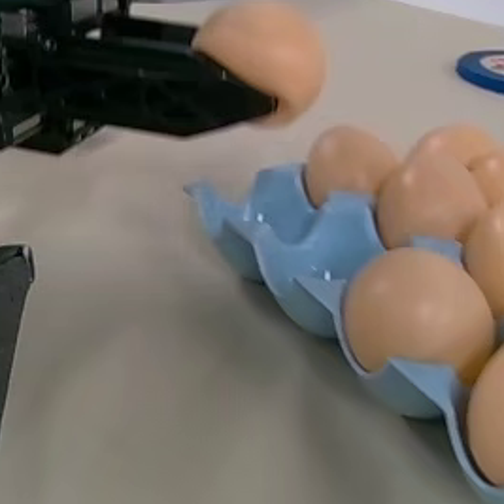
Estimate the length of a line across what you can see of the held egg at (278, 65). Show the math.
Real size ≈ 4.2 cm
Edges: (228, 5), (311, 105)
Size in the image = √((311 - 228)² + (105 - 5)²) = 130 px
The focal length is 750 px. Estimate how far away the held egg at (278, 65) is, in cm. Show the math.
Depth = focal length · real size / size in the image = 750 · 4.2 / 130 = 24.2 cm
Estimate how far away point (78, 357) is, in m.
0.244
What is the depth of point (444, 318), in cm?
20.6
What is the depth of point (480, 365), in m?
0.207
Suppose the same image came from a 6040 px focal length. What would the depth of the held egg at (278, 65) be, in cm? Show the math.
Depth = focal length · real size / size in the image = 6040 · 4.2 / 130 = 195.1 cm
